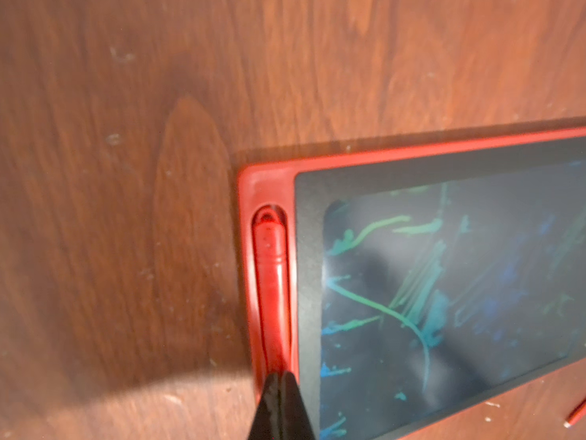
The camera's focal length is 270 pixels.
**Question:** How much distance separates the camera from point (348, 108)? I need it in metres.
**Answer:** 0.073 metres or so.

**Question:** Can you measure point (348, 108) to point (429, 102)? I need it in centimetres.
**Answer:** approx 2.6 centimetres

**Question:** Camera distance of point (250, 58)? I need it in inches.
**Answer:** The depth is 2.4 inches.

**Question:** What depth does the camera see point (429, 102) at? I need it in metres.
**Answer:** Its depth is about 0.080 metres.

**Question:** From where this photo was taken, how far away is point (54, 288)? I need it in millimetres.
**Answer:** Around 64 millimetres.

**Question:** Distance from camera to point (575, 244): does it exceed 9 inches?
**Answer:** No.

